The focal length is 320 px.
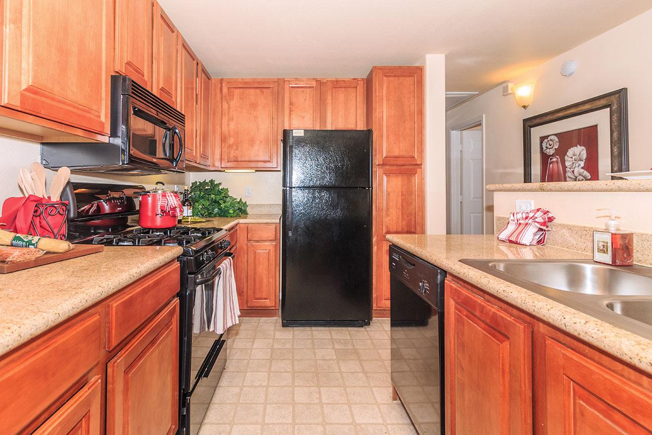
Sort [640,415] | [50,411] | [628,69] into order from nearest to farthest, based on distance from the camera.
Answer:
1. [640,415]
2. [50,411]
3. [628,69]

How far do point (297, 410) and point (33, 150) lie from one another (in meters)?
1.75

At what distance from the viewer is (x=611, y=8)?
222 cm

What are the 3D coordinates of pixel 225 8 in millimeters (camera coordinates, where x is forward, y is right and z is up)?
(2123, -664, 1373)

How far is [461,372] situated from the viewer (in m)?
1.06

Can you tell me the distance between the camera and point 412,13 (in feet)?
7.18

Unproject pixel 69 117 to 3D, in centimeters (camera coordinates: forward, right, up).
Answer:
(117, -93, 37)

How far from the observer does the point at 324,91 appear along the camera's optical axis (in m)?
3.17

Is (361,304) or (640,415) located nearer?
(640,415)

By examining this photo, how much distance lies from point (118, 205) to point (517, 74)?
3.82 m

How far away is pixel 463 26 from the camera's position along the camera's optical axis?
2379 mm

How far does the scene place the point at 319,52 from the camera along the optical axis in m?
2.72

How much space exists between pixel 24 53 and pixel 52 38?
0.46 ft

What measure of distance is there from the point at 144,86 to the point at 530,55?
3170 mm

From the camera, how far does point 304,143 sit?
2.73 metres

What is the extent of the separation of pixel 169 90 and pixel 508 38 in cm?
261

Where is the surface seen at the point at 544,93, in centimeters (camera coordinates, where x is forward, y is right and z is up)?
(312, 211, 120)

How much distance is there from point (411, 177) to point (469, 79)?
146cm

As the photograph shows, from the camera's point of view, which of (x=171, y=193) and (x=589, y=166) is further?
(x=589, y=166)

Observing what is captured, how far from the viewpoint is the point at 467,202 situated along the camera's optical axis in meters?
4.46

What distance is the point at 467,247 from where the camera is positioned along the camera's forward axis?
4.67 feet

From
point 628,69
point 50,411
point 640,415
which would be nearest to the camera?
point 640,415

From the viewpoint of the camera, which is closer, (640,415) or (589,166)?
(640,415)
